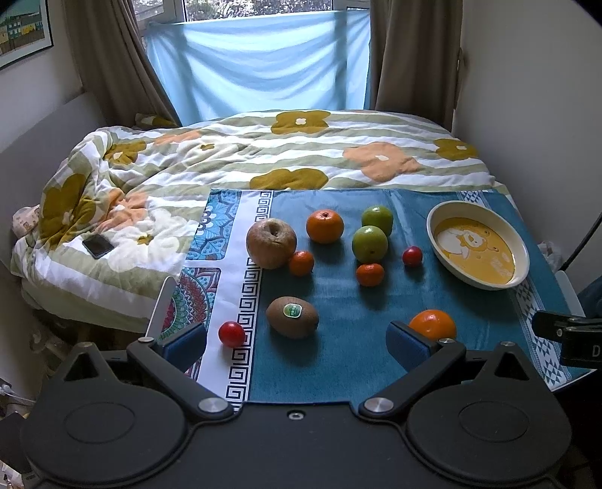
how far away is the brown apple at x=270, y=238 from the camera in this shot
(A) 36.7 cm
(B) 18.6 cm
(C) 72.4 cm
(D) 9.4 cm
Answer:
A
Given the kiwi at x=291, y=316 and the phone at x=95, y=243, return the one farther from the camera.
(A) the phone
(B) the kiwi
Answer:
A
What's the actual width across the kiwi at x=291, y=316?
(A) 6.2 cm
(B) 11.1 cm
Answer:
A
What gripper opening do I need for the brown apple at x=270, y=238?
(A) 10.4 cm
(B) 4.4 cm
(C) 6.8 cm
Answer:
C
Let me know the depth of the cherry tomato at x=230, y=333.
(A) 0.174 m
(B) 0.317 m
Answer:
B
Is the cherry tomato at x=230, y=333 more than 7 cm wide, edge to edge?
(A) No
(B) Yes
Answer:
A
